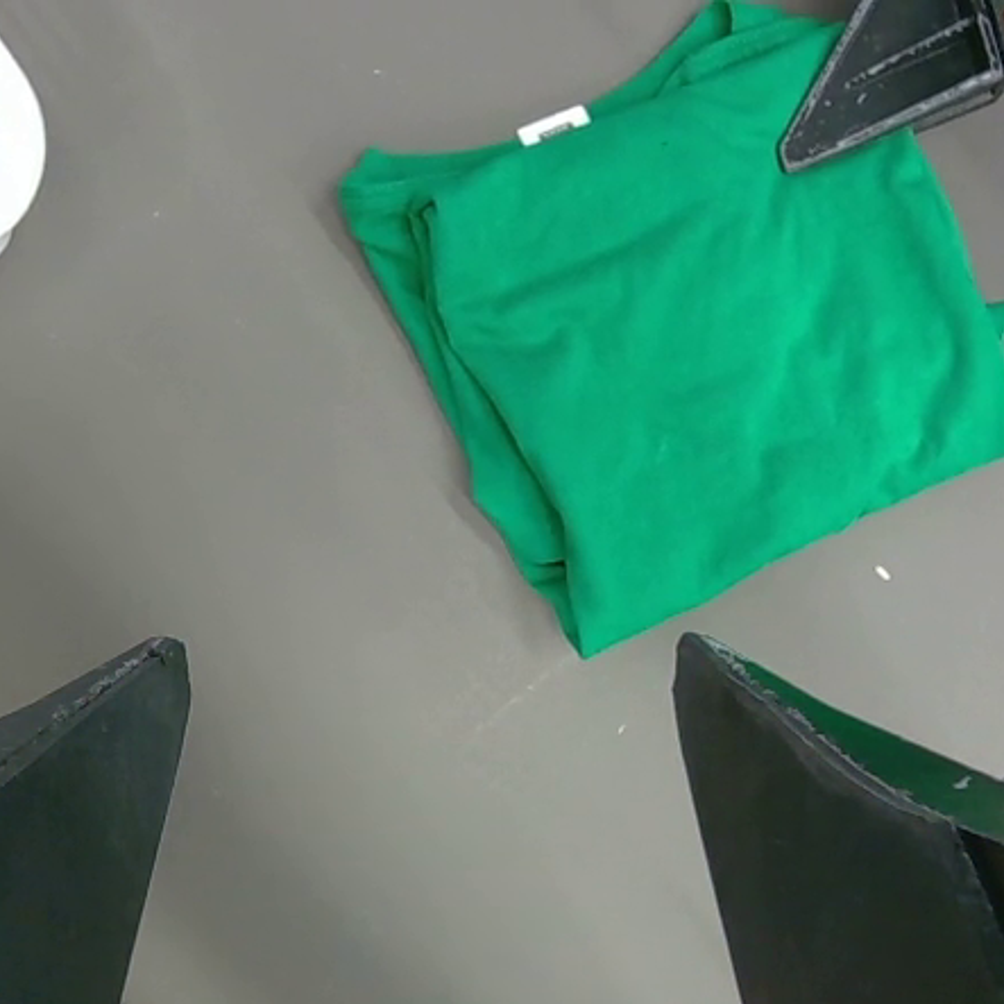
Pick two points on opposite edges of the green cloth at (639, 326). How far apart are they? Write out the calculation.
Real size ≈ 23.2 cm
Edges: (449, 418), (938, 185)
Apparent size = √((938 − 449)² + (418 − 185)²) = 542 px
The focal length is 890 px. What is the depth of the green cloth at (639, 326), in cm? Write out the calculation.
Depth = focal length × real size / apparent size = 890 × 23.2 / 542 = 38.1 cm
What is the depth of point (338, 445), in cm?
38.0
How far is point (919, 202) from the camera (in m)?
0.374
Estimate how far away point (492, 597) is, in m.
0.390
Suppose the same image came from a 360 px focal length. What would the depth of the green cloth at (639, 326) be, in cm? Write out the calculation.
Depth = focal length × real size / apparent size = 360 × 23.2 / 542 = 15.4 cm
